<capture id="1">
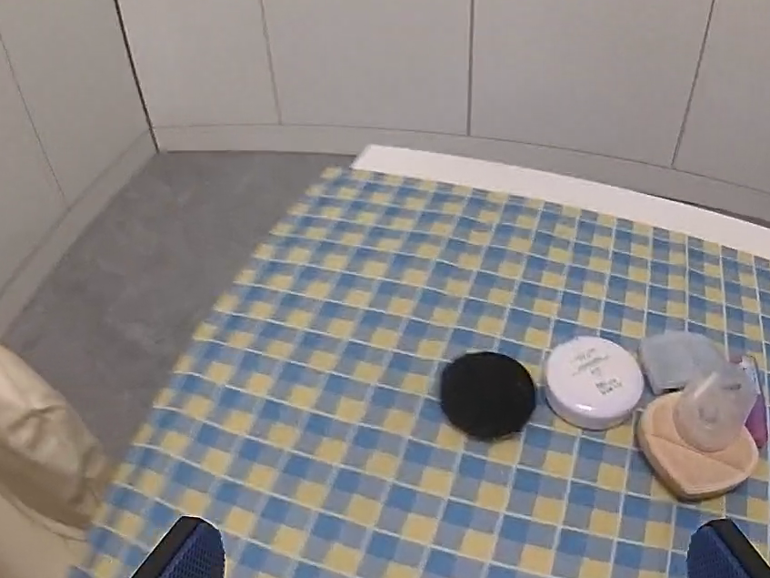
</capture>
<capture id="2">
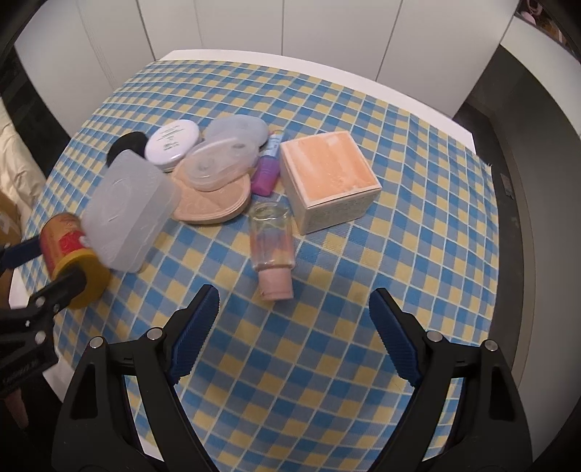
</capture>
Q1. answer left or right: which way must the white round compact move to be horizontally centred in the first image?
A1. left

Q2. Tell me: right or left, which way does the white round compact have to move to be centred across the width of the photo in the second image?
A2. right

